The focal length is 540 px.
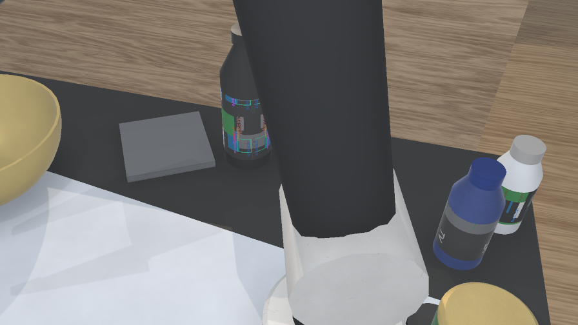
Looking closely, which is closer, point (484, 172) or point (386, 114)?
point (386, 114)

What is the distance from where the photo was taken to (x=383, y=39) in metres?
0.262

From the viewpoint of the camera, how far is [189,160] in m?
0.622

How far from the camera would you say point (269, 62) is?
25.1 centimetres

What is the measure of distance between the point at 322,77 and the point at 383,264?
0.430 feet

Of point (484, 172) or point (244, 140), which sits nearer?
point (484, 172)

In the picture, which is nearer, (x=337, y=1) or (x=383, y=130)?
(x=337, y=1)

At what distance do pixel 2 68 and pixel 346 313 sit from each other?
1109 millimetres

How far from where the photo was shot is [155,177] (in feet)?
2.008

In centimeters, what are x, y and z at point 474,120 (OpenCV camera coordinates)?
(34.5, -7.7, 99.8)

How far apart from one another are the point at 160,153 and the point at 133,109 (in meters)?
0.110

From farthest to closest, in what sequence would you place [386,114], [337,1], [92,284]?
[92,284]
[386,114]
[337,1]

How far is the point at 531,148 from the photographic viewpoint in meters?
0.510

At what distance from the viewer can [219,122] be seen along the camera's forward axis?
2.273 ft

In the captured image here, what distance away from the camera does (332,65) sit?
24.4 cm

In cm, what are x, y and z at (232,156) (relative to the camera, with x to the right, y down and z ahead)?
(-6.5, -0.7, 62.1)

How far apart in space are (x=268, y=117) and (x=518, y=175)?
331 mm

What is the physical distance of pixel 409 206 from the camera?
594 millimetres

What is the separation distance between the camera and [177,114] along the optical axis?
688mm

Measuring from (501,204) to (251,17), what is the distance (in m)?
0.335

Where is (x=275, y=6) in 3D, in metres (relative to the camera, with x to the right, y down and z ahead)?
(-0.006, -0.066, 0.226)

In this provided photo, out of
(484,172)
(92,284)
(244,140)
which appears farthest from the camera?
(244,140)

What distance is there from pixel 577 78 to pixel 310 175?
6.662 ft
